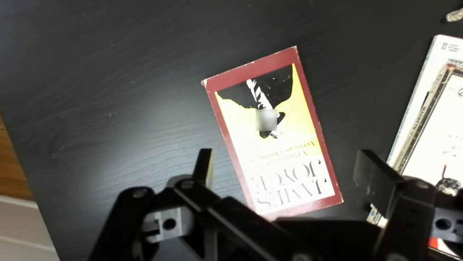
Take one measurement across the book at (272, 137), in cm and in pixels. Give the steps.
Real size ≈ 11.0 cm
Opposite edges: (229, 152), (319, 123)
Size in the image = sqrt((319 - 229)^2 + (152 - 123)^2) = 95 px
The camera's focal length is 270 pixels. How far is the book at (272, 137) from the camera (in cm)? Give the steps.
Depth = focal length * real size / size in the image = 270 * 11.0 / 95 = 31.3 cm
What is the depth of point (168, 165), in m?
0.334
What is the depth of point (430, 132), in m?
0.263
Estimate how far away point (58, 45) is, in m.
0.324
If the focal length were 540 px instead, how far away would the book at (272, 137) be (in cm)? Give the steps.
Depth = focal length * real size / size in the image = 540 * 11.0 / 95 = 62.5 cm
